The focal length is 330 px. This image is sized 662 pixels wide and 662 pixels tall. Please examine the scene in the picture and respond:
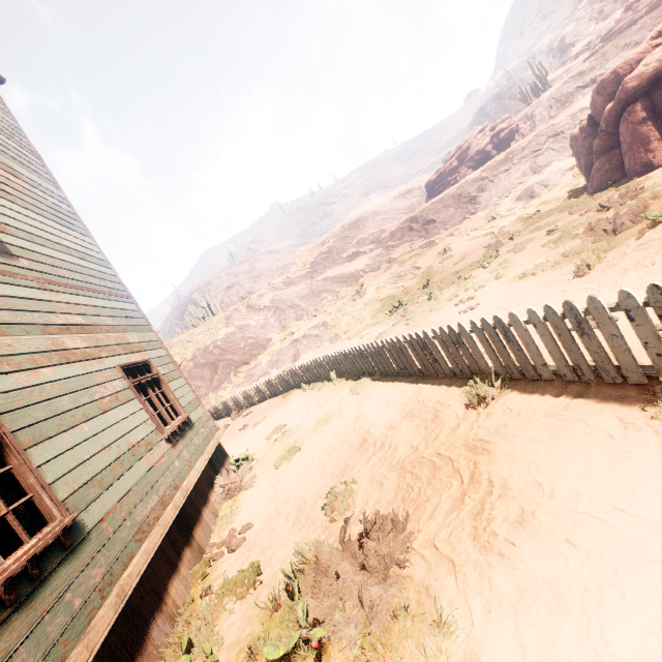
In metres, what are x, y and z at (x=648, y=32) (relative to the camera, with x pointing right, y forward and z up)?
(32.60, 34.03, 30.68)

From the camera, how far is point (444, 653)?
212 cm

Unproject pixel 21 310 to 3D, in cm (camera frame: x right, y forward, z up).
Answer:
(-414, 443, 27)

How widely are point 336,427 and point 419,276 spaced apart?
17.4 m

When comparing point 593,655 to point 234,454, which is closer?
point 593,655

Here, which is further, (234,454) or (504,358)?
(234,454)

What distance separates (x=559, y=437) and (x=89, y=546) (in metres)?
4.90

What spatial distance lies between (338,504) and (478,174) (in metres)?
43.4

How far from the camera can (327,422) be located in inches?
307

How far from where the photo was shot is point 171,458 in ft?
18.8

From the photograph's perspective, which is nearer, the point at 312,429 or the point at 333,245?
the point at 312,429

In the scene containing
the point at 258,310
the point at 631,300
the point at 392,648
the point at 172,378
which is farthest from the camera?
the point at 258,310

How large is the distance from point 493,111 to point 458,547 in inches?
3326

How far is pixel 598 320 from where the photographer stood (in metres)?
3.32

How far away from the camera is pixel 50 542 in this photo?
2.98 metres

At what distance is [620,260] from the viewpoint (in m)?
6.46

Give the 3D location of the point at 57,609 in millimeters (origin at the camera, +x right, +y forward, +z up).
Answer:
(-2305, 2789, -2349)

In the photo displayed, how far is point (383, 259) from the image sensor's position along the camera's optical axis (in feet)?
125

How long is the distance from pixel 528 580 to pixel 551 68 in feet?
296

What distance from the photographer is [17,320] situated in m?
4.25

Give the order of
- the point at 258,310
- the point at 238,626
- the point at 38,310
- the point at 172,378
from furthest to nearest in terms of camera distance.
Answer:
the point at 258,310 > the point at 172,378 > the point at 38,310 > the point at 238,626

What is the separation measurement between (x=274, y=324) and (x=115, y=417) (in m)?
25.5

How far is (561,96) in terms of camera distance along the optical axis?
3938cm
